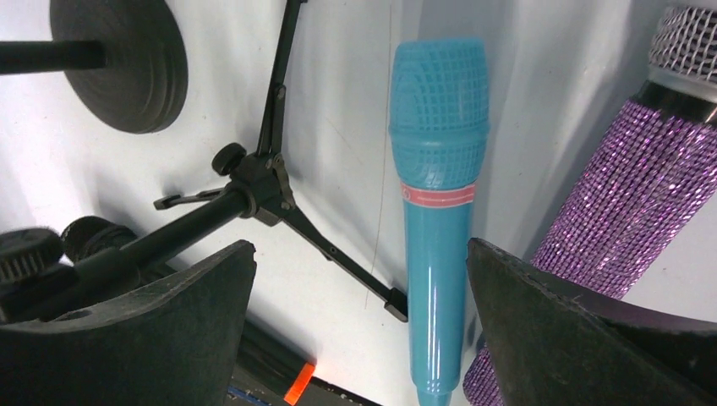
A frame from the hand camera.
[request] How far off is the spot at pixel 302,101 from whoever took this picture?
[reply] 21.5 centimeters
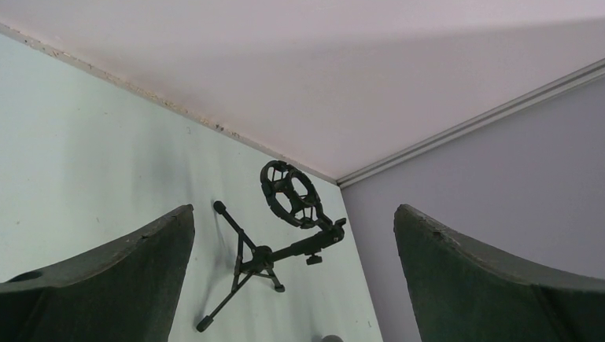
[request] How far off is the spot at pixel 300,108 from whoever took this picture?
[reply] 69.3 centimeters
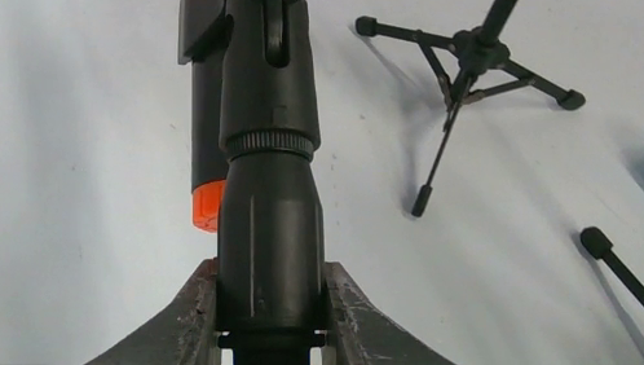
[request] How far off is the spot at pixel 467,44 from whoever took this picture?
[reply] 40.9 centimeters
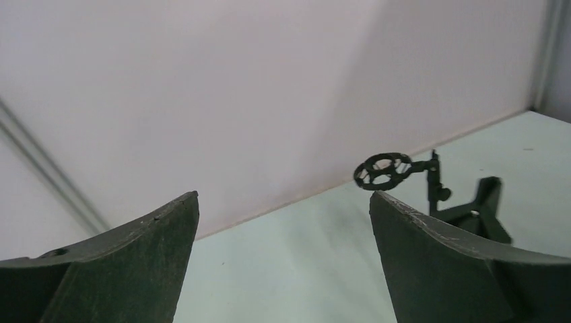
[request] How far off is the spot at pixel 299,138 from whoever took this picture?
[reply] 69.2 centimeters
